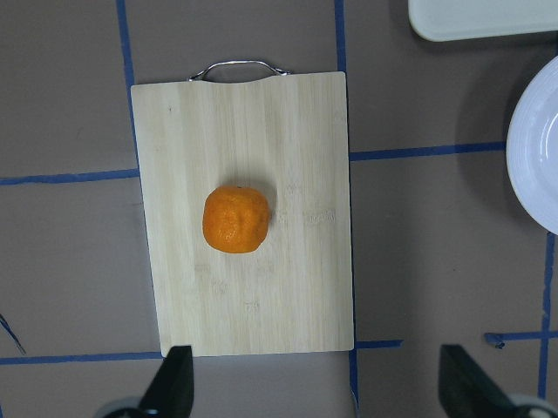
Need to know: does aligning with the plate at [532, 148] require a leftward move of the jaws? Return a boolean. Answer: false
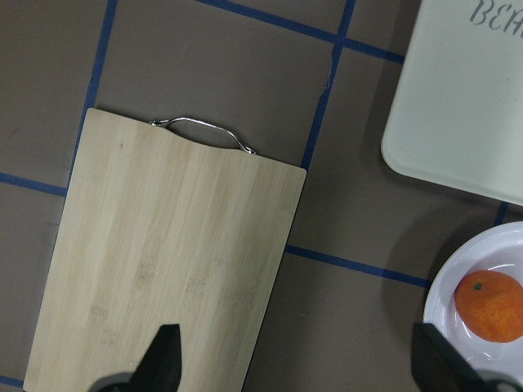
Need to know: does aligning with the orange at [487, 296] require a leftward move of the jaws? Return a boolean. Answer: false
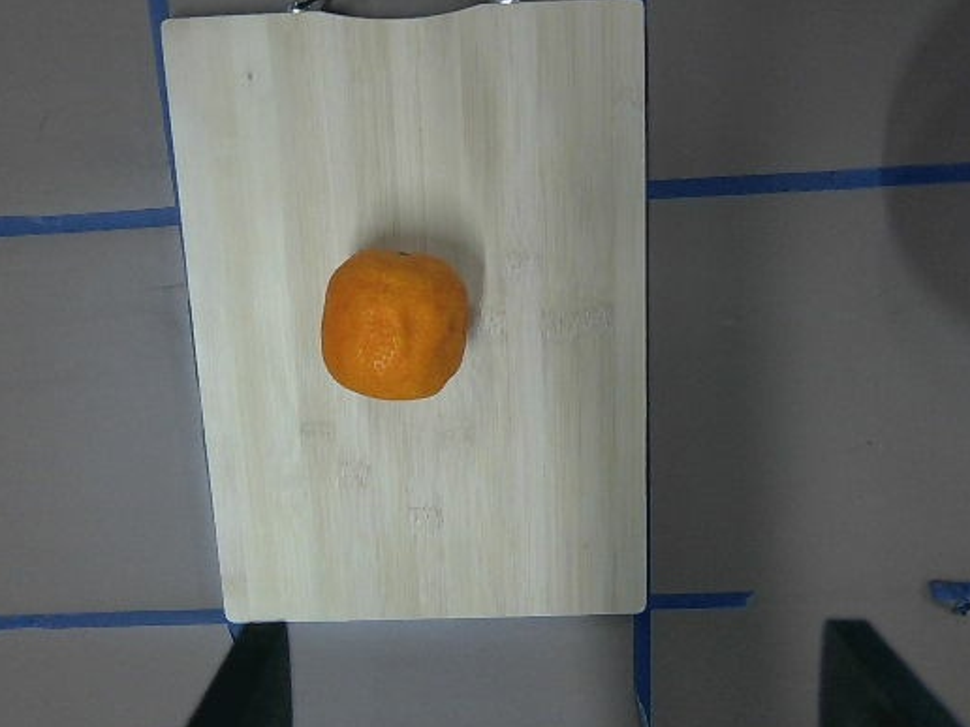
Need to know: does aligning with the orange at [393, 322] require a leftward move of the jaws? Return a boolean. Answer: true
